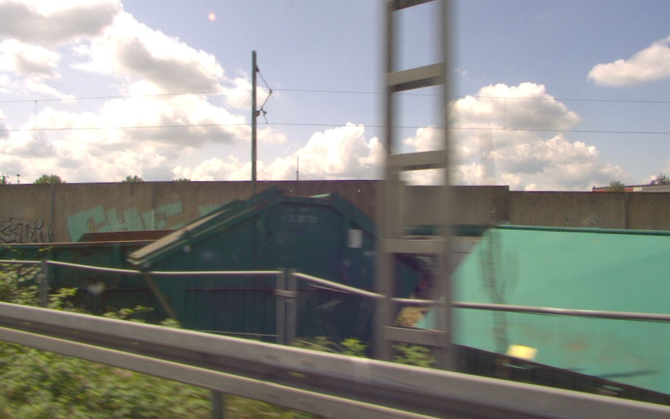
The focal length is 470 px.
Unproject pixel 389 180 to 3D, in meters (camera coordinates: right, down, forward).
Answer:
(0.27, -0.13, 2.28)

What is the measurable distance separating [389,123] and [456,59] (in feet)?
1.34

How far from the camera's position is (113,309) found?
21.7 feet

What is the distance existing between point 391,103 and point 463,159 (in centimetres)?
47

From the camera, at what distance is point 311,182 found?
23539 millimetres

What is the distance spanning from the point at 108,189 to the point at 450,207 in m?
26.1

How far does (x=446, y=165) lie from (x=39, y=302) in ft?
20.7

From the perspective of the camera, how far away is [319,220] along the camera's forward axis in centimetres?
543

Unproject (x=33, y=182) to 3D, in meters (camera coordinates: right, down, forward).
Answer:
(-16.60, -1.40, 25.75)

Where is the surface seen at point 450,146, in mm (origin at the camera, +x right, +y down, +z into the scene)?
(519, -270, 2114)

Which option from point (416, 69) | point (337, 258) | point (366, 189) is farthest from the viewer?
point (366, 189)

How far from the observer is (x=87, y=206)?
25178 millimetres

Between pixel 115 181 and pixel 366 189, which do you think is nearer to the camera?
pixel 366 189

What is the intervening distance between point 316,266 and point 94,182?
77.1 feet

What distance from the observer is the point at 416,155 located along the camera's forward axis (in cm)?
219

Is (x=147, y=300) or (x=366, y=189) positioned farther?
(x=366, y=189)

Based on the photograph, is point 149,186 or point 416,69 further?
point 149,186

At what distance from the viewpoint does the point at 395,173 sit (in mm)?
2260

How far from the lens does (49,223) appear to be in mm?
25518

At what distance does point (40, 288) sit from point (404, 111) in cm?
635

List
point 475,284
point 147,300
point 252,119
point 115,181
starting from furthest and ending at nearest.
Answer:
1. point 115,181
2. point 252,119
3. point 147,300
4. point 475,284

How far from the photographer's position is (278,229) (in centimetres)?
518

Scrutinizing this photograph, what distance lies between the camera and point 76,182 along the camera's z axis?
996 inches
